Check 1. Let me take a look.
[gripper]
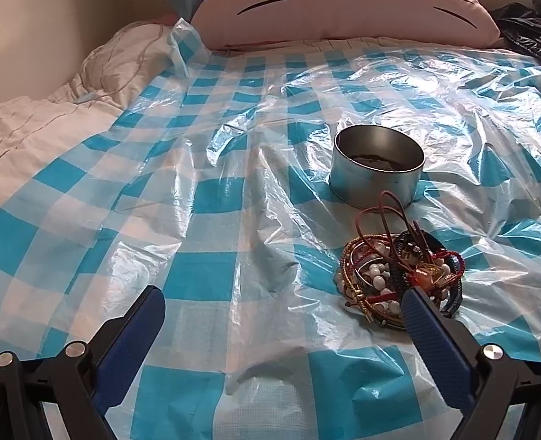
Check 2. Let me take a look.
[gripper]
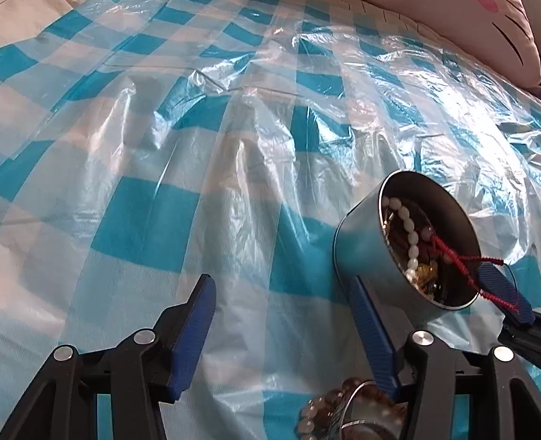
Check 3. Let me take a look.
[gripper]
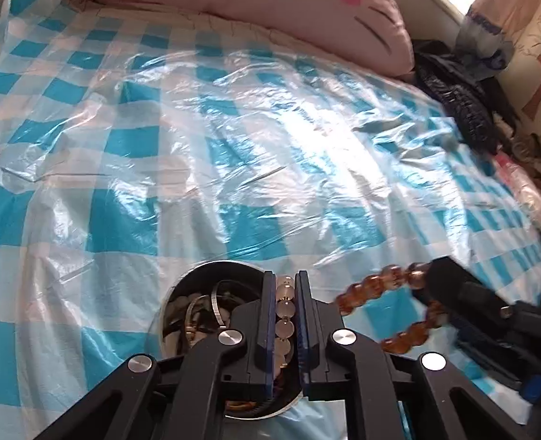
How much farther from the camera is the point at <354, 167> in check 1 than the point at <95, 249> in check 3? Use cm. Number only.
7.9

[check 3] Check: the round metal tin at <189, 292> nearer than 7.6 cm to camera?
No.

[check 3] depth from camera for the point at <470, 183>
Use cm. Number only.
56.6

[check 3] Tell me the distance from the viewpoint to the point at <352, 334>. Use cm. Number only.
8.2

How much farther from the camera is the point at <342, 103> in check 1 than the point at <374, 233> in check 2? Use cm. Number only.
31.7

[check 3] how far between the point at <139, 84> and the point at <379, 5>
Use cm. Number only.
73.8

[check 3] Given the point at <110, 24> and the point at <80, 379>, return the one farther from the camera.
point at <110, 24>

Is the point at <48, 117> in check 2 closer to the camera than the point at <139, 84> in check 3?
Yes.

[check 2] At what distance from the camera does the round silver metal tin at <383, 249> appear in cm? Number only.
14.4

